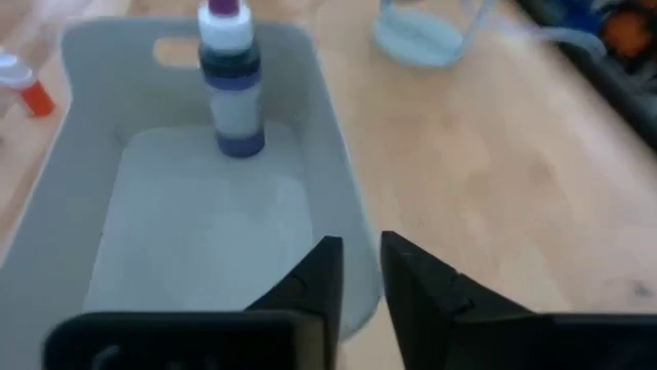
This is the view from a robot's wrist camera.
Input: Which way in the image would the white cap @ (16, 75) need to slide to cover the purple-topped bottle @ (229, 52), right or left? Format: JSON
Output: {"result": "right"}
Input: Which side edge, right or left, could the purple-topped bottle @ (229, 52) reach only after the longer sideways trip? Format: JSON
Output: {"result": "right"}
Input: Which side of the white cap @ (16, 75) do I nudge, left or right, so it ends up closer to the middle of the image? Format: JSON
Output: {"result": "left"}
